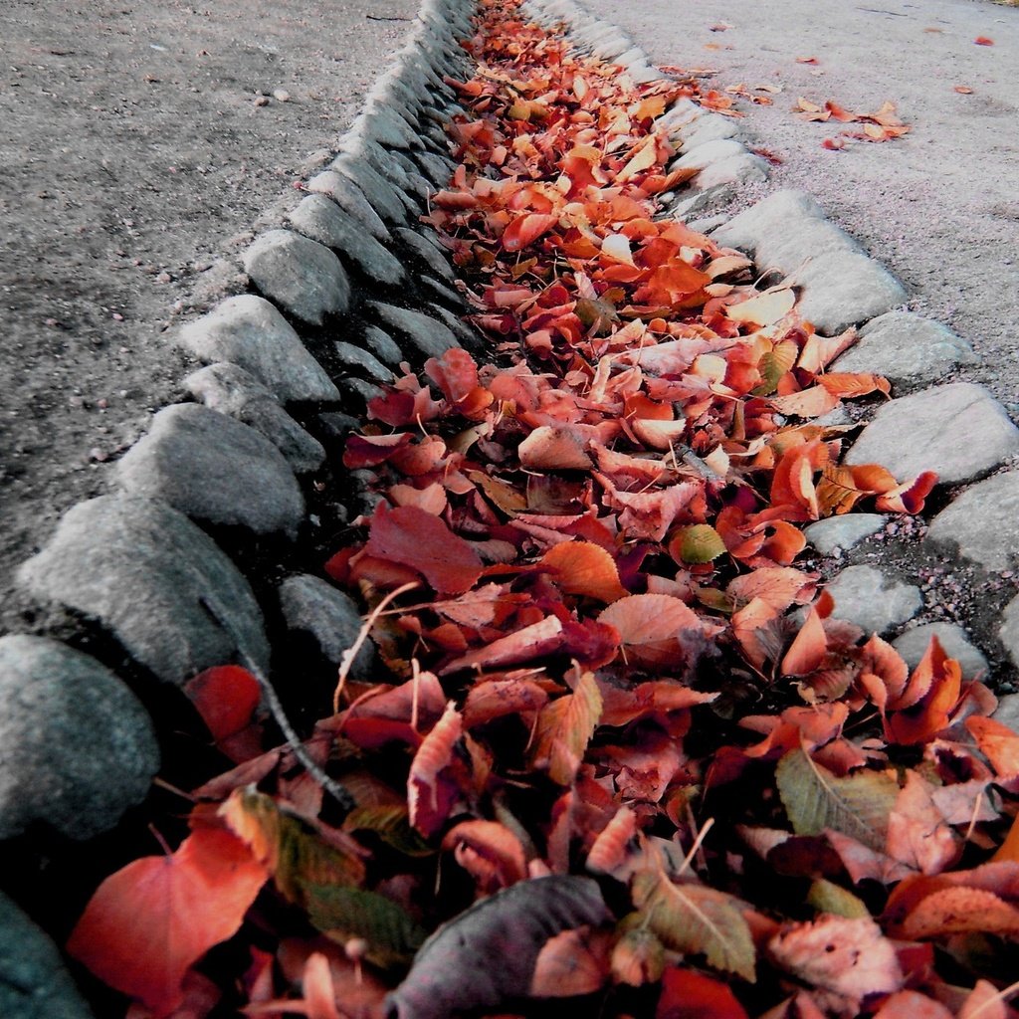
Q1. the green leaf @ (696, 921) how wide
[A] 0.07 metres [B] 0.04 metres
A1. B

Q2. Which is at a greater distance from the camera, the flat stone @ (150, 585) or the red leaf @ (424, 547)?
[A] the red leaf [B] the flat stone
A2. A

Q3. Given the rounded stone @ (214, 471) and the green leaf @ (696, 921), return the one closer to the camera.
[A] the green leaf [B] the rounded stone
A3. A

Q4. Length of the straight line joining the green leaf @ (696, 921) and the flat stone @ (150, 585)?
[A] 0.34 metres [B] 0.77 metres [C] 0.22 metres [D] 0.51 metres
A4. A

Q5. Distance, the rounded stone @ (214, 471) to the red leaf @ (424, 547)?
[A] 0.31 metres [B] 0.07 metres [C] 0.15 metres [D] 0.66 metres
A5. C

